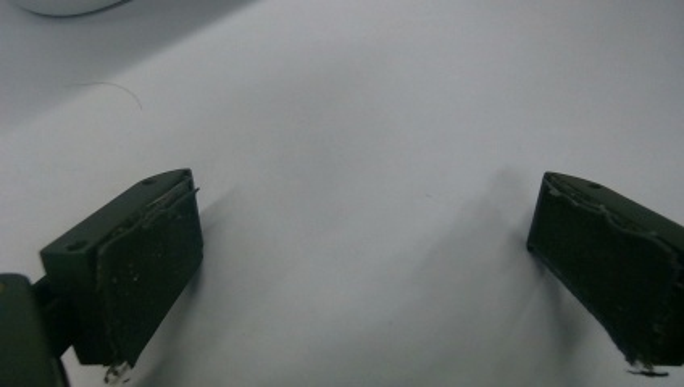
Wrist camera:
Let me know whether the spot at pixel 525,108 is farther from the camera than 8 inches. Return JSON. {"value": false}
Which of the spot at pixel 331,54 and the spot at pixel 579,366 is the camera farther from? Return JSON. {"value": "spot at pixel 331,54"}
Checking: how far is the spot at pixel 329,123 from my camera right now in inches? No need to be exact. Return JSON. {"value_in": 4}
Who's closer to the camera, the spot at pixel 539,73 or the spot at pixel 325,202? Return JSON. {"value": "spot at pixel 325,202"}
